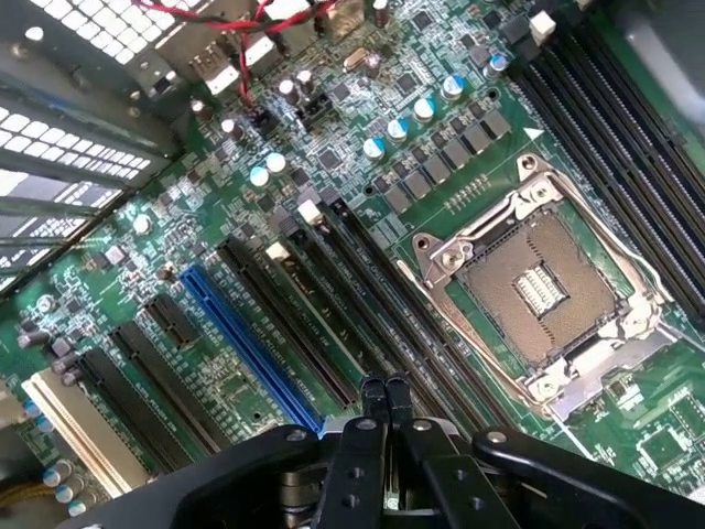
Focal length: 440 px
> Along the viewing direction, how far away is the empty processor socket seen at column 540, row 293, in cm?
18.8
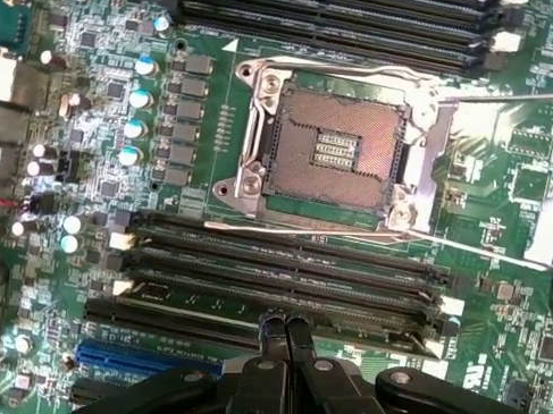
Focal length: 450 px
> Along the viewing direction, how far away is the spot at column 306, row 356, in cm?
12.1
